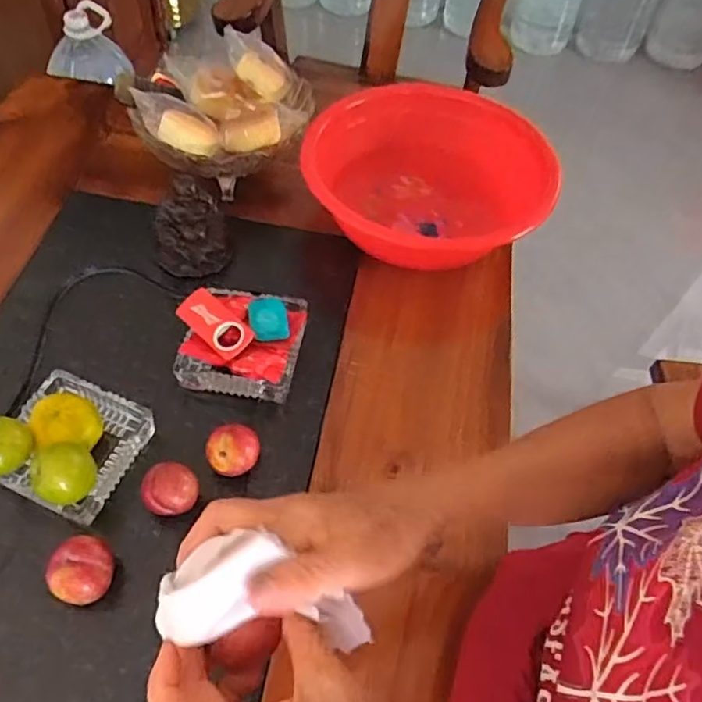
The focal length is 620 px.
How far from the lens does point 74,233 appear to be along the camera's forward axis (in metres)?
0.733

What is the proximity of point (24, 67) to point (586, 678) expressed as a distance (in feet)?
6.135

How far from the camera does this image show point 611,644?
297mm

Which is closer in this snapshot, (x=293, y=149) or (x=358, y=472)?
(x=358, y=472)

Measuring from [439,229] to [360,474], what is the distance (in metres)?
0.341

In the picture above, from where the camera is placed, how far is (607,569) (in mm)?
323

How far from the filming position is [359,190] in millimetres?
928

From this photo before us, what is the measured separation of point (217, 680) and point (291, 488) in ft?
0.926

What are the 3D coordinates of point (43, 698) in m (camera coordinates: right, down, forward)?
(-0.248, 0.279, 0.482)

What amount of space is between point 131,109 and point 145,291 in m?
0.225

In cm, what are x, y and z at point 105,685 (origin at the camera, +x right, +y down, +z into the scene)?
(-19.9, 27.1, 49.0)

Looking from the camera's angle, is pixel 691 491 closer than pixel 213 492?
Yes

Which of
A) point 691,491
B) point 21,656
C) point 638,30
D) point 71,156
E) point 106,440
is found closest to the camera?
point 691,491

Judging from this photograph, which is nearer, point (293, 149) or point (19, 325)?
point (19, 325)

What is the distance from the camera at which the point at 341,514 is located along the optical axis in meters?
0.313

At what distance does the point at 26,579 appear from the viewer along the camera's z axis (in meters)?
0.529

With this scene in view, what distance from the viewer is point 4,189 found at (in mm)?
808

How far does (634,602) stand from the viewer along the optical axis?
292 mm

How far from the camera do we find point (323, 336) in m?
0.690

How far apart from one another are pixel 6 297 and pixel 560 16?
7.879ft

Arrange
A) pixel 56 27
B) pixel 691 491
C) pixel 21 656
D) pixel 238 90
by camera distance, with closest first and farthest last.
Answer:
pixel 691 491 → pixel 21 656 → pixel 238 90 → pixel 56 27

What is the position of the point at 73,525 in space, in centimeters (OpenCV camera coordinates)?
(-25.7, 16.2, 55.4)

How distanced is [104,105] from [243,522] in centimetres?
78.2
